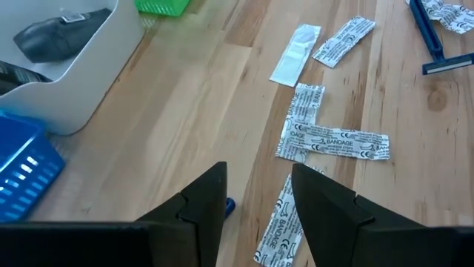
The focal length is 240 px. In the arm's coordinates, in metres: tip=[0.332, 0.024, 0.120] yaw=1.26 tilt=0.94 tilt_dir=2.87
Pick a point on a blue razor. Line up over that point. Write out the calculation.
Blue razor: at (443, 64)
Where the gripper would land: (260, 231)
Error right in the image ≈ 0.191 m
Error up in the image ≈ 0.145 m
Image right, in the arm's axes = (cos(yaw), sin(yaw)) = (cos(1.26), sin(1.26)) = (0.306, 0.952)
Image up, in the arm's axes = (-sin(yaw), cos(yaw)) = (-0.952, 0.306)
Move = error right · image right + error up · image up = 0.191 · (0.306, 0.952) + 0.145 · (-0.952, 0.306) = (-0.080, 0.226) m
Goal = tip + move = (0.332, 0.024) + (-0.080, 0.226) = (0.252, 0.250) m
Length of the move = √((-0.080)² + 0.226²) = 0.240 m
Lined up before the move (within 0.02 m)? 0.240 ≥ 0.02, so no
